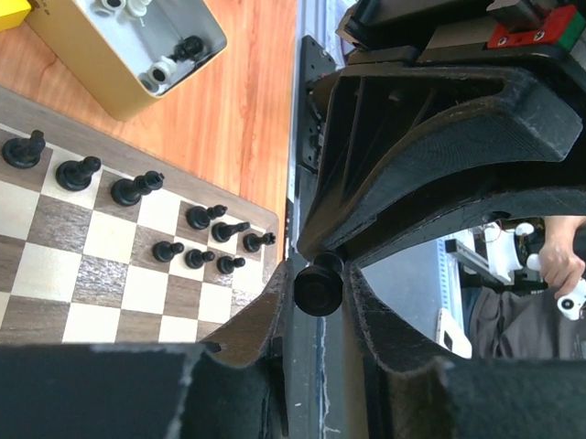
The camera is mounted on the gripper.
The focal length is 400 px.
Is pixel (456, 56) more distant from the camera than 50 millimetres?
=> yes
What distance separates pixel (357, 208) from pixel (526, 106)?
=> 70 millimetres
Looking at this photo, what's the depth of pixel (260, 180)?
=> 432 millimetres
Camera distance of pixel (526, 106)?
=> 76 millimetres
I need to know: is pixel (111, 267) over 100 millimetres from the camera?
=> yes
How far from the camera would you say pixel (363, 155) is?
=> 149 millimetres
